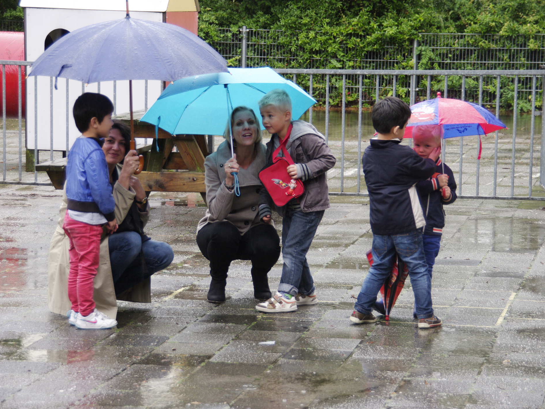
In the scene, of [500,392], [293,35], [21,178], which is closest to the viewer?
[500,392]

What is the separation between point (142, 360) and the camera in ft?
24.3

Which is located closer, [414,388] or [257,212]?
[414,388]

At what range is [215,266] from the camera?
953 centimetres

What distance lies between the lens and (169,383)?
679cm

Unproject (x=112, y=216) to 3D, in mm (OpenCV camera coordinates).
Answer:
(-926, 72, 8277)

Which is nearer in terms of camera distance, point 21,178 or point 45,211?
point 45,211

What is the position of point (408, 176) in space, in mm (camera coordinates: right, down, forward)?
(768, -157, 8095)

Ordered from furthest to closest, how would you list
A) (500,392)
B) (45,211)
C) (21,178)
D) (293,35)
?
1. (293,35)
2. (21,178)
3. (45,211)
4. (500,392)

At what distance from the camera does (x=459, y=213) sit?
15.5m

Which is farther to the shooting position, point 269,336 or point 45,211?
point 45,211

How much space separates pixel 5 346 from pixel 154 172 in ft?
24.6

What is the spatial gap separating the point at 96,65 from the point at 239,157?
1.82 metres

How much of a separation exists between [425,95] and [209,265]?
2245 cm

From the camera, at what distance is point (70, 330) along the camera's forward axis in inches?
329

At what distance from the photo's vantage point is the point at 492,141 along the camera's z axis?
25.9 m

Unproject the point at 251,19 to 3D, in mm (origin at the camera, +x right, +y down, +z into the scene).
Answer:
(-610, -5469, 42435)

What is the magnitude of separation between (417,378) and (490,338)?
4.12 feet

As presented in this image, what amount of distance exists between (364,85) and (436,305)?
2866cm

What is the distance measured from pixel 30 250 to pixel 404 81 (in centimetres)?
2586

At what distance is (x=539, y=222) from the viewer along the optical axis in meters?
14.4

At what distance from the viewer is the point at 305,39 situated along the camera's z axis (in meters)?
39.6

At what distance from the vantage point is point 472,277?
34.9ft
